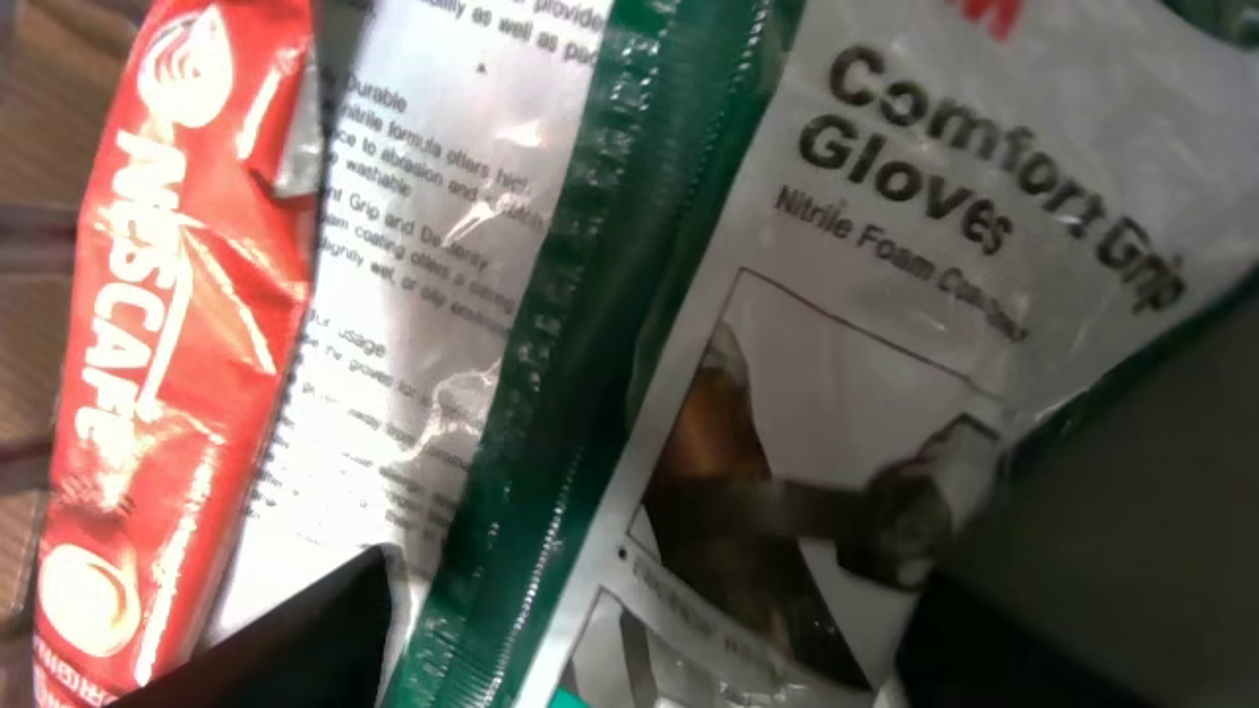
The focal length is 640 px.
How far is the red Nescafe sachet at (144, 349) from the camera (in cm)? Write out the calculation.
Physical size ≈ 3.1 cm
Endpoints: (67, 340), (286, 367)
Size in the image = √((286 − 67)² + (367 − 340)²) = 221 px
Distance = focal length × physical size ÷ size in the image = 640 × 3.1 ÷ 221 = 9.0 cm
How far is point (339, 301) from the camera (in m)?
0.089
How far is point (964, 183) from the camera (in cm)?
7.5
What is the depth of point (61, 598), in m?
0.096
